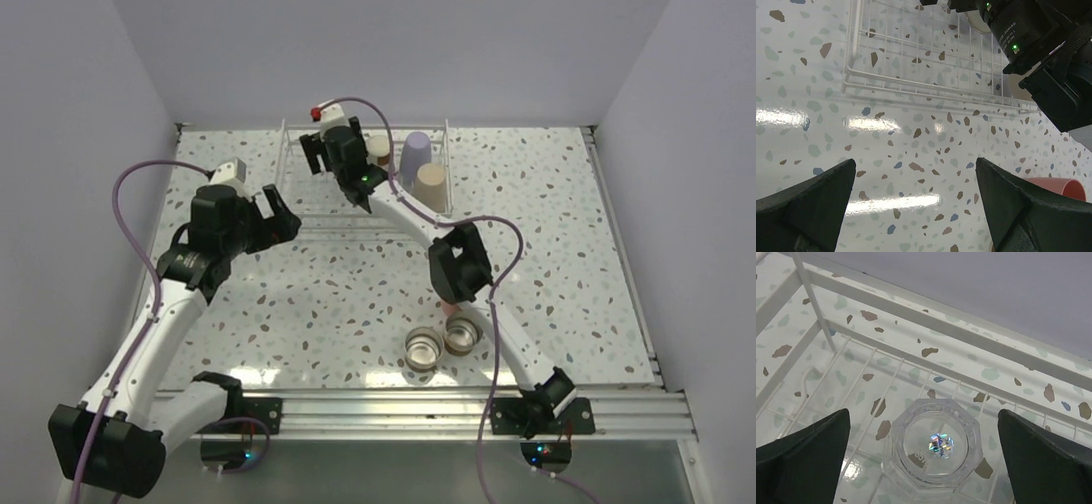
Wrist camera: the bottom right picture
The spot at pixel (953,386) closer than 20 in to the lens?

yes

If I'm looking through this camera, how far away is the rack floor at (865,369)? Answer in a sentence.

From the viewpoint of this photo, the rack floor at (865,369) is 26.7 cm away.

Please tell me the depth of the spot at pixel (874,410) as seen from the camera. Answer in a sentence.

In camera coordinates, the spot at pixel (874,410) has a depth of 25.2 cm.

